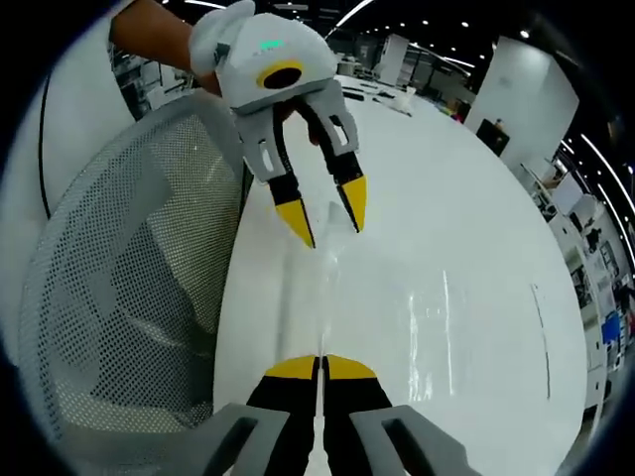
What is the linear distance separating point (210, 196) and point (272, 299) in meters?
0.14

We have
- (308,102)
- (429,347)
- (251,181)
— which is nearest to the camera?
(308,102)

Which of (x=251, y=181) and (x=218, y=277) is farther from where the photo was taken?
(x=251, y=181)

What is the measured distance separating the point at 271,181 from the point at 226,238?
0.12 m

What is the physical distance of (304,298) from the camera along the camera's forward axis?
0.21m

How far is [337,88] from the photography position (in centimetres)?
12.5

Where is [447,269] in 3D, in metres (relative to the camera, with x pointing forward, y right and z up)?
(0.259, 0.186, -0.024)

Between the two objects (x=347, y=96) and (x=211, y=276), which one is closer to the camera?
(x=211, y=276)

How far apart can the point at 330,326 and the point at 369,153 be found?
13.96 inches

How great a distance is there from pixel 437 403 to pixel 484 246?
29.4 cm

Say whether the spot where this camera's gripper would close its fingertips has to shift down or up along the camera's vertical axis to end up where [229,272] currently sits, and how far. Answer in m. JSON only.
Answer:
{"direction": "up", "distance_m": 0.034}

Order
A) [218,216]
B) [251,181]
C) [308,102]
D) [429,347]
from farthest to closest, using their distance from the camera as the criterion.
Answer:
[251,181] → [218,216] → [429,347] → [308,102]

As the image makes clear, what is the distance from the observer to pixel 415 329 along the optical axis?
0.21 meters

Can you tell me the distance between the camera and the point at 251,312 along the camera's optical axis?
0.632 ft

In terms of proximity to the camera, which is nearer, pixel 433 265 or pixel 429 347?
pixel 429 347

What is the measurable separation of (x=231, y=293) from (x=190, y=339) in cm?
6.5

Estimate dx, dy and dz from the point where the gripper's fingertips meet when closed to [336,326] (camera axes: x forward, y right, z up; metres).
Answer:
(0.071, 0.007, -0.019)

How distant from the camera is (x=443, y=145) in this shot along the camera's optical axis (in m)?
0.55

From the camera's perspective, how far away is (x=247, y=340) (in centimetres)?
17.7

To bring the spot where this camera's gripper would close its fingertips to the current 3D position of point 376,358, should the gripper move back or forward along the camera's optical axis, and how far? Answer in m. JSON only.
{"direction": "forward", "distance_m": 0.057}

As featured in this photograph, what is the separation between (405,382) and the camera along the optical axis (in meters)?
0.17

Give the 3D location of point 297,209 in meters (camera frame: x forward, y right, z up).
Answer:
(0.170, -0.017, 0.035)

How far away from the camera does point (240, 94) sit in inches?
3.78

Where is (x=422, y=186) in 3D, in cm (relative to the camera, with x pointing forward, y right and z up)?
(36.0, 20.3, 12.8)

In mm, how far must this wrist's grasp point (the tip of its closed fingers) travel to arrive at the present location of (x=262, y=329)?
89

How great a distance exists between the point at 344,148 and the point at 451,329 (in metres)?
0.24

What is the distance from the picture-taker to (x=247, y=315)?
7.49 inches
